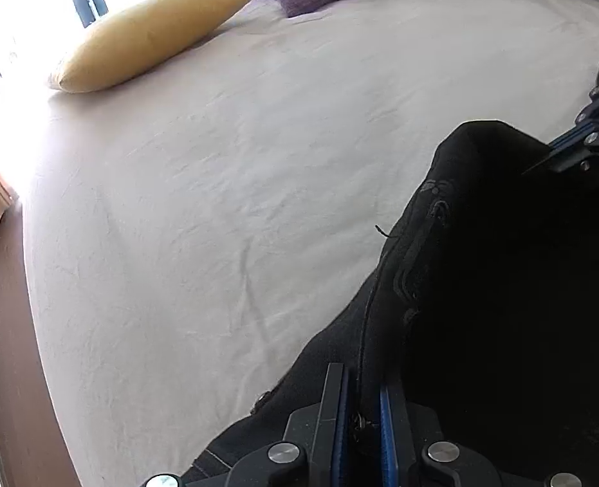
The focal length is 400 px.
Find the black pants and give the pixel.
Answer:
[567,309]

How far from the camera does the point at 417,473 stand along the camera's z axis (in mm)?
68

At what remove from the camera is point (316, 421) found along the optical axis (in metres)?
0.092

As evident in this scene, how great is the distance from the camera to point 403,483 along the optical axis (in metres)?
0.065

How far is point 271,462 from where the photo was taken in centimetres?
7.3

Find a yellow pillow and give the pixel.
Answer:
[141,38]

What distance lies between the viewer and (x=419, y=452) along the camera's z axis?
0.074 metres

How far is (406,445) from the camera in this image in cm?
7.6
